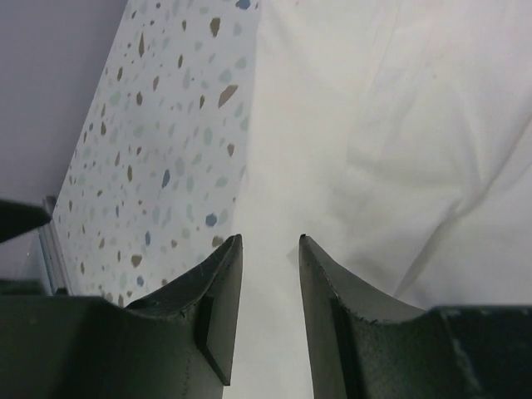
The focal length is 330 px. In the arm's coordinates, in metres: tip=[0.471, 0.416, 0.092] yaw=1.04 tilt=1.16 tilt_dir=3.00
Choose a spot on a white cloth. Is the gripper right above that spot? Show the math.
White cloth: at (391, 137)
Where the gripper would land: (347, 245)
Error right in the image ≈ 0.032 m
Error up in the image ≈ 0.062 m
Image right, in the arm's axes = (cos(yaw), sin(yaw)) = (cos(1.04), sin(1.04)) = (0.506, 0.862)
Image up, in the arm's axes = (-sin(yaw), cos(yaw)) = (-0.862, 0.506)
Move = error right · image right + error up · image up = 0.032 · (0.506, 0.862) + 0.062 · (-0.862, 0.506) = (-0.037, 0.059) m
Target = tip + move = (0.471, 0.416) + (-0.037, 0.059) = (0.434, 0.475) m
Length of the move = √((-0.037)² + 0.059²) = 0.070 m
Lined up (within 0.02 m)? 0.070 ≥ 0.02, so no
